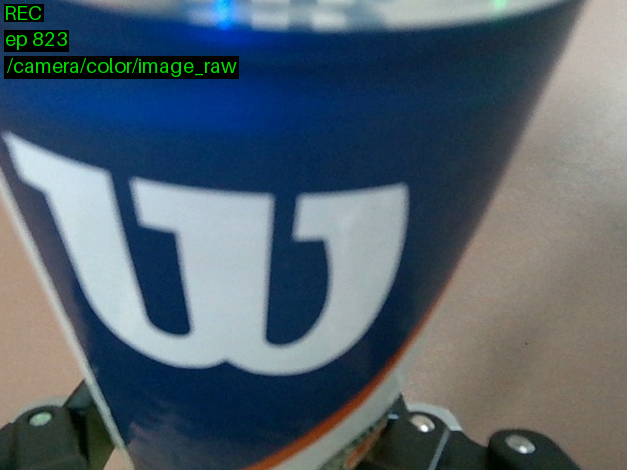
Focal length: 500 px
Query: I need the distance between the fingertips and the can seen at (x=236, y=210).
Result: 128 mm.
